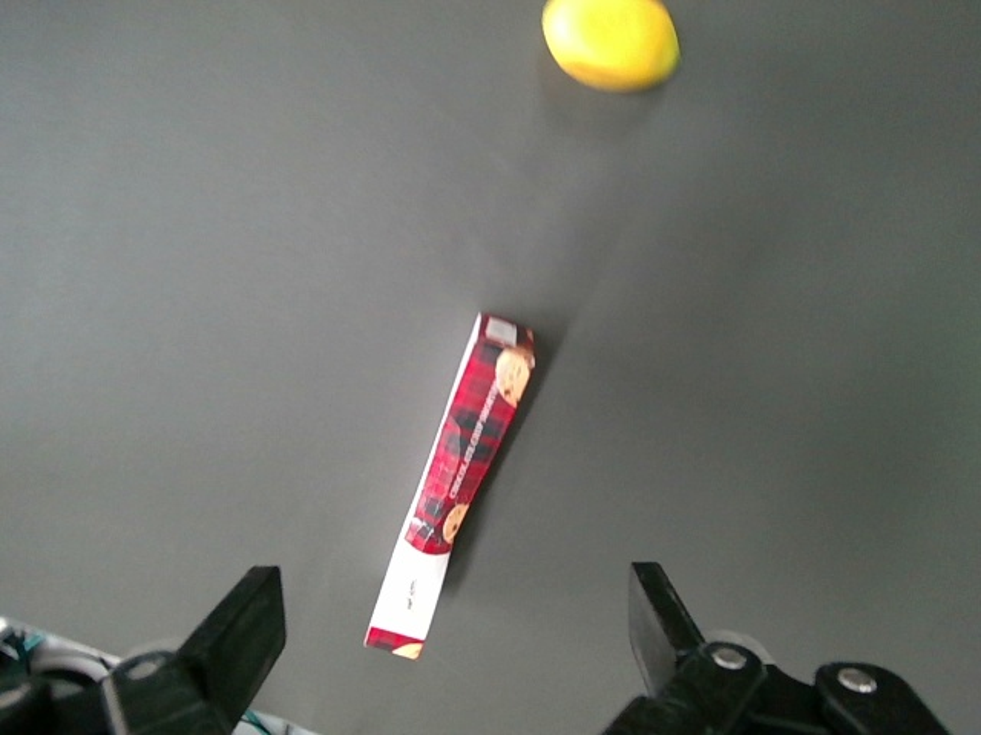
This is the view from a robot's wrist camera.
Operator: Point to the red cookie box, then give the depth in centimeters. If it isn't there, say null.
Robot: <452, 484>, 38.8 cm
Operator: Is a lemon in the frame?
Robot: yep
